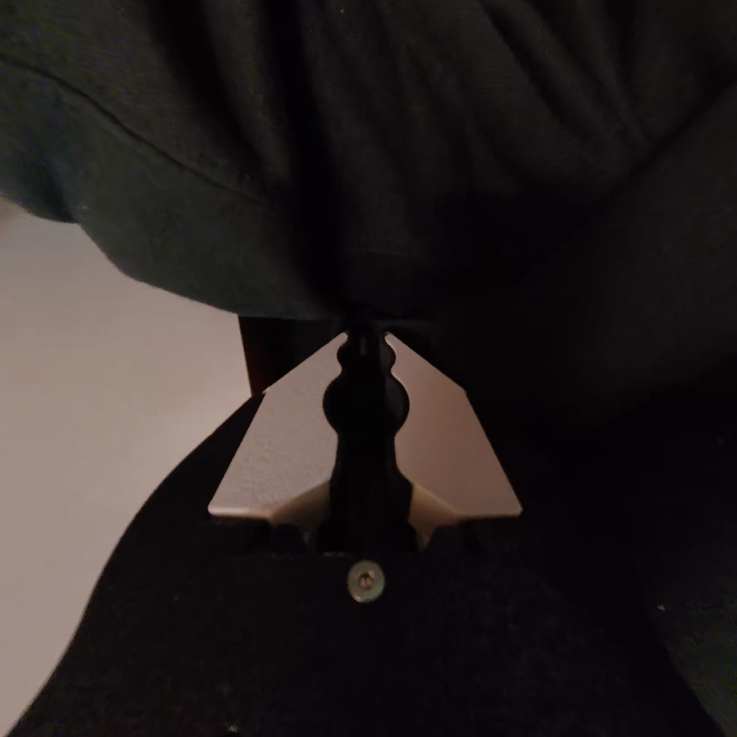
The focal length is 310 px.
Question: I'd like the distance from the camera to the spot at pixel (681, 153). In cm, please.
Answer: About 6.9 centimeters

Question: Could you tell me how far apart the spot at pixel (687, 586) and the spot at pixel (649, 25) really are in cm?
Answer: About 13.0 centimeters

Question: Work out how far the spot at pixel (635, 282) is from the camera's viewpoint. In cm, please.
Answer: About 6.9 centimeters

